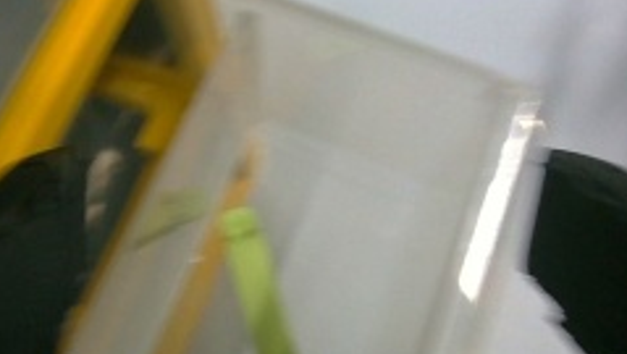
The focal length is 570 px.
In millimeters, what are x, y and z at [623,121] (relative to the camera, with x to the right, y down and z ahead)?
(181, -33, 352)

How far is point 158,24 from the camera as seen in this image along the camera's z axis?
6.68 inches

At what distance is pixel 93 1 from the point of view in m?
0.12

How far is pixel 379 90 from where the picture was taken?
0.16 m

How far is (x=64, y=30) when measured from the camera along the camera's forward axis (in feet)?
0.40

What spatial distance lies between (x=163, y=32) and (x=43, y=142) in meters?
0.07

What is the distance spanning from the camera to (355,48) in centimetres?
14.8

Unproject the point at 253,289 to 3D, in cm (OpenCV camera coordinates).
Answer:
(-2.0, 3.7, 18.8)

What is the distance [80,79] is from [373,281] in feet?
0.75

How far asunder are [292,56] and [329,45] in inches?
0.59

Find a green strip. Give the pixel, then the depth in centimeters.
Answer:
(266,305), 18.7 centimeters

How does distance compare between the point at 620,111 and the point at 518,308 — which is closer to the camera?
the point at 518,308

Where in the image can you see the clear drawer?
(358,239)

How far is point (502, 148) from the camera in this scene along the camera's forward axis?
138 millimetres

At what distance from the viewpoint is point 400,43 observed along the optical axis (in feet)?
0.47

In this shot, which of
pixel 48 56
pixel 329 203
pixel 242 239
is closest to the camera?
pixel 48 56

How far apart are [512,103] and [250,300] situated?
101 mm

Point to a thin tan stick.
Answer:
(179,329)

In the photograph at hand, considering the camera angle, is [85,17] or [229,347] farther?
[229,347]

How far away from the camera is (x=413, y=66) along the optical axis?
147 millimetres
